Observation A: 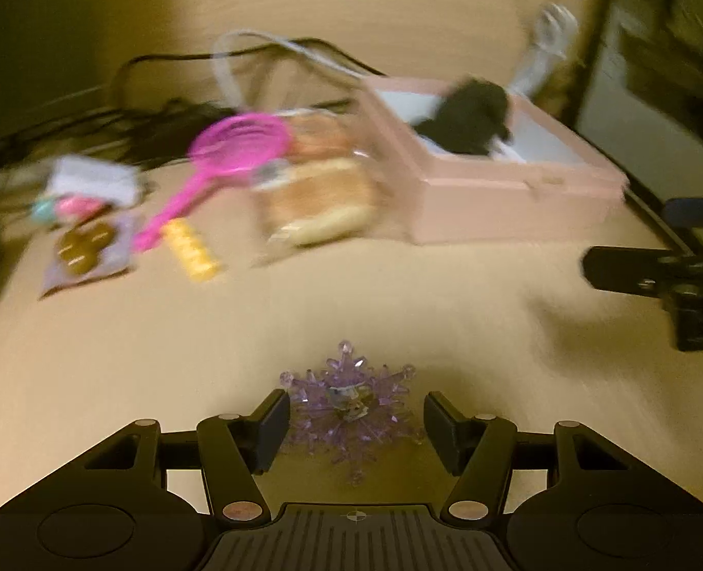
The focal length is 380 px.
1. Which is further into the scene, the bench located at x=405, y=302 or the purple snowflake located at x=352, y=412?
the bench
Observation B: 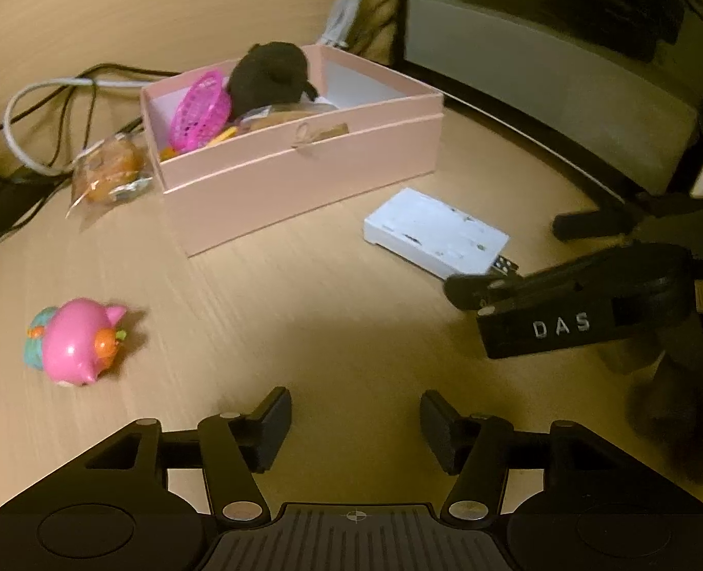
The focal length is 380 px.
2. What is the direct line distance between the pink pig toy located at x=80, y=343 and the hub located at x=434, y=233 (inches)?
approximately 7.6 in
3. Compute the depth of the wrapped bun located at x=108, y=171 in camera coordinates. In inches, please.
approximately 9.7 in
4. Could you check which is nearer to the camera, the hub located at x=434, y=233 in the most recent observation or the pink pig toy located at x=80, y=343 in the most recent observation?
the pink pig toy
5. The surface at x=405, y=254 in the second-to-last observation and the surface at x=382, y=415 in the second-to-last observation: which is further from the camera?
the surface at x=405, y=254 in the second-to-last observation
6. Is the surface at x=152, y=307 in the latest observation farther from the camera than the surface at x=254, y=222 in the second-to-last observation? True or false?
false
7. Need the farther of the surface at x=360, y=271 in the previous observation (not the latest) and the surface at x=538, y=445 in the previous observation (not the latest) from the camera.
the surface at x=360, y=271 in the previous observation (not the latest)
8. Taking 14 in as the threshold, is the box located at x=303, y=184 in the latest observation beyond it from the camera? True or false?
false
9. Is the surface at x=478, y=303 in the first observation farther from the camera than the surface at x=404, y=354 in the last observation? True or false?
true
